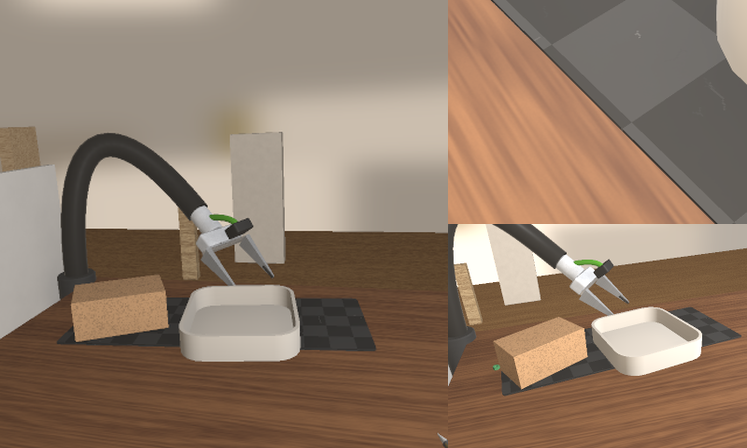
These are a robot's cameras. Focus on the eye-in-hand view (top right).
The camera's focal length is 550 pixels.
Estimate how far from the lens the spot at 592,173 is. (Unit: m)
around 0.149 m
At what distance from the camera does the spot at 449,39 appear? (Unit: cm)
around 18.9 cm
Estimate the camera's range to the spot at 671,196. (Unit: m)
around 0.142 m
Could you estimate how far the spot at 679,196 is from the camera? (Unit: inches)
around 5.6 in
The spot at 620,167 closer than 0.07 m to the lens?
no
